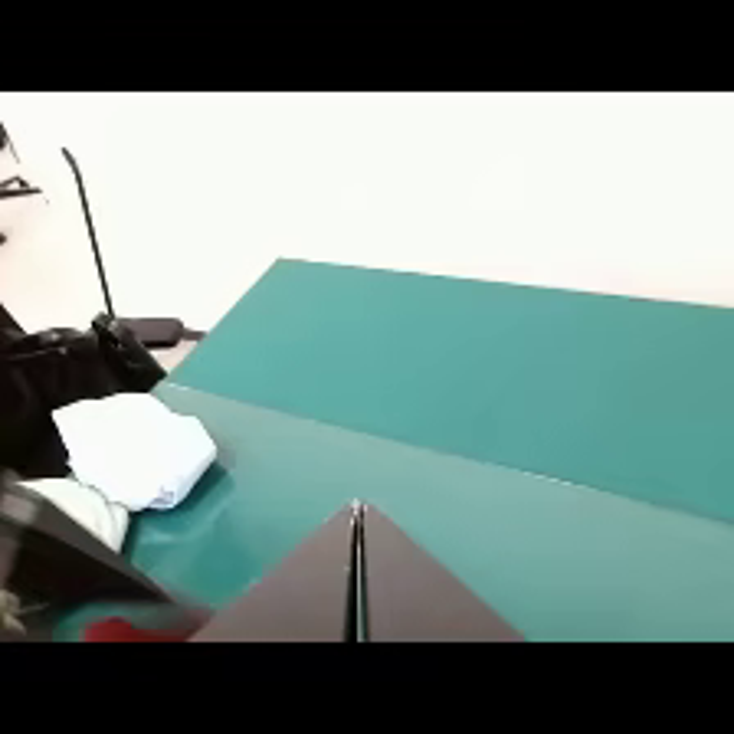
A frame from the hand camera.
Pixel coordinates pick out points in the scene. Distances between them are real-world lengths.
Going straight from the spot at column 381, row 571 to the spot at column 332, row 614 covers 1 inch.
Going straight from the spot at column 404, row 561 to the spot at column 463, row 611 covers 1 inch.
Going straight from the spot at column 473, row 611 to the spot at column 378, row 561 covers 1 inch.
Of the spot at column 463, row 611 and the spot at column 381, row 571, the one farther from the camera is the spot at column 381, row 571.
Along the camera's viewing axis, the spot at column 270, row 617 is 4 inches out.
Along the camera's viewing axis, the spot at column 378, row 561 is 6 inches out.
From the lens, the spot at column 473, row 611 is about 5 inches away.
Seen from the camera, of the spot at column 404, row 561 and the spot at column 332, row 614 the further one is the spot at column 404, row 561.
